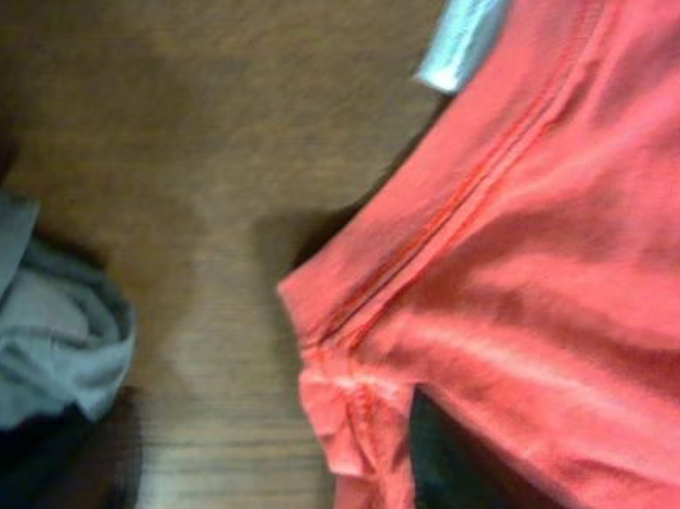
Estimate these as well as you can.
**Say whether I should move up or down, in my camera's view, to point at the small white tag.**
up

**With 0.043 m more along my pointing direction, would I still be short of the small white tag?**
yep

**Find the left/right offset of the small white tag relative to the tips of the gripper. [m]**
right: 0.048 m

